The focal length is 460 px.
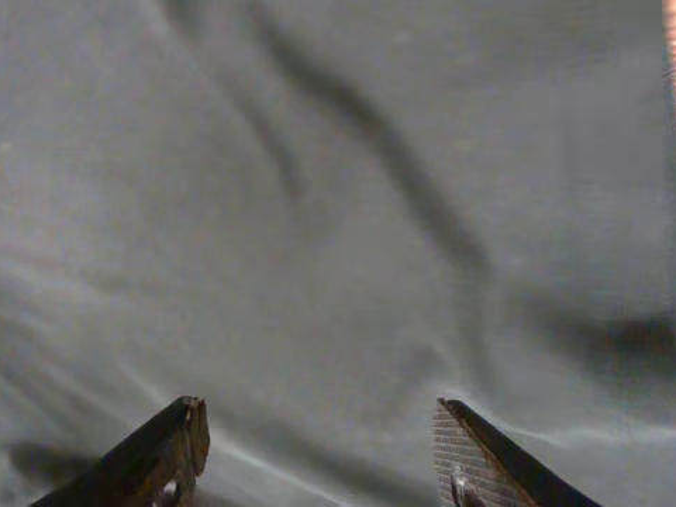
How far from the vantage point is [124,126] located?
0.191 meters

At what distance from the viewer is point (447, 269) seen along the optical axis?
0.503 feet

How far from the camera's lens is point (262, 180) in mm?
172

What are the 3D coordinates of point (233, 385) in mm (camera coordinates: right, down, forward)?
(-49, 62, 212)

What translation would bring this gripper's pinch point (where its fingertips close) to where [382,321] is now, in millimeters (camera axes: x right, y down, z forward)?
(20, -9, 74)

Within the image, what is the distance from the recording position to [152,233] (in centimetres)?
20.4

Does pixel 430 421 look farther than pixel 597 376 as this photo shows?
Yes

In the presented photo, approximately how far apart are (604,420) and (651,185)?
7.5 cm

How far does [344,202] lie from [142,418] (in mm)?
180

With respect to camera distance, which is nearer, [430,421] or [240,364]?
[430,421]

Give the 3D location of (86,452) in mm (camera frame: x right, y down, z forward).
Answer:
(-163, 129, 287)

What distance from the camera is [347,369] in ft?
0.598

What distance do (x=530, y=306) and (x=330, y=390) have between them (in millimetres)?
87

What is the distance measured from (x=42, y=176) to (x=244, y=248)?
123 mm

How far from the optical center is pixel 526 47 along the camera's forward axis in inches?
4.93

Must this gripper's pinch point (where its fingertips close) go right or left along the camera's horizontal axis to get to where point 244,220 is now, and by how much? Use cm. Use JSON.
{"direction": "left", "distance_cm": 3.3}

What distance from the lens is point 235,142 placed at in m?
0.172

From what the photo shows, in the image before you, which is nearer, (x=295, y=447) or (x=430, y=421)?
(x=430, y=421)

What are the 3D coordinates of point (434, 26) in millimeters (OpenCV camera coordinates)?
(28, -66, 133)

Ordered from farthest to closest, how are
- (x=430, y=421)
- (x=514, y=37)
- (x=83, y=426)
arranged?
1. (x=83, y=426)
2. (x=430, y=421)
3. (x=514, y=37)

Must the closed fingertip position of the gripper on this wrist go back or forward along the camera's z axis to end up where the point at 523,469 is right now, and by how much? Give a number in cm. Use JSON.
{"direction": "back", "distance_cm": 3.1}

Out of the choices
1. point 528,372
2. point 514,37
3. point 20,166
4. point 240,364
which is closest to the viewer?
point 514,37

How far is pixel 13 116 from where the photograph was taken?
0.219m

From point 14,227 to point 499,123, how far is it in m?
0.255

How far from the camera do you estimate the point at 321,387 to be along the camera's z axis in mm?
190

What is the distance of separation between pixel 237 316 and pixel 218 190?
0.055 metres

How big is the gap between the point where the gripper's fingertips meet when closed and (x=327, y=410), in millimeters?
103
